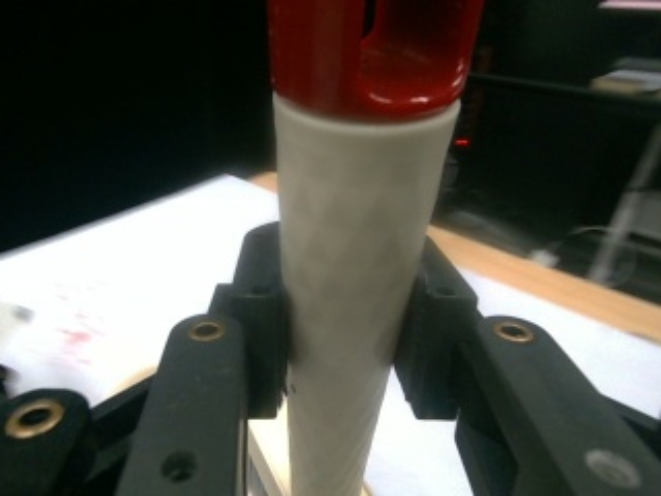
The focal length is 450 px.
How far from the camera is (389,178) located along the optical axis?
0.061 m

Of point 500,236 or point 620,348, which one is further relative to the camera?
point 500,236

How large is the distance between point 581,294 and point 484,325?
47.5 cm

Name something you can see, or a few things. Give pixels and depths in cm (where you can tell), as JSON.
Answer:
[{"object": "red cap", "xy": [376, 50]}, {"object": "brush handle", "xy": [356, 257], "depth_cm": 6.9}]

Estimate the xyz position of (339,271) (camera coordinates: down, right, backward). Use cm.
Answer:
(0.4, 0.1, -7.1)

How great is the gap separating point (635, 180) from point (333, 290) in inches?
65.53

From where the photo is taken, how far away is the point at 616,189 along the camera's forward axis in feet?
4.998

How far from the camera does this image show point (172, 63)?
125.6 cm

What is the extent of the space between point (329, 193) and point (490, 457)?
4.7 cm

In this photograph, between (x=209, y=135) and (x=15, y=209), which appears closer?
(x=15, y=209)

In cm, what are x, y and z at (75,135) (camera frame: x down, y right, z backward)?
(-28.4, -64.3, -108.2)

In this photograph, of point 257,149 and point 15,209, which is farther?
point 257,149

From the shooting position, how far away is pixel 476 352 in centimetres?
7.3

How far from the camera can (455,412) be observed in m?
0.084

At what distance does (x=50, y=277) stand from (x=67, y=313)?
0.068m

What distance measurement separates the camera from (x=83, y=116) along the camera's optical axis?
1084 mm

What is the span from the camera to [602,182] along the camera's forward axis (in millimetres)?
1559

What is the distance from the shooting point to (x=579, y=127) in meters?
1.567
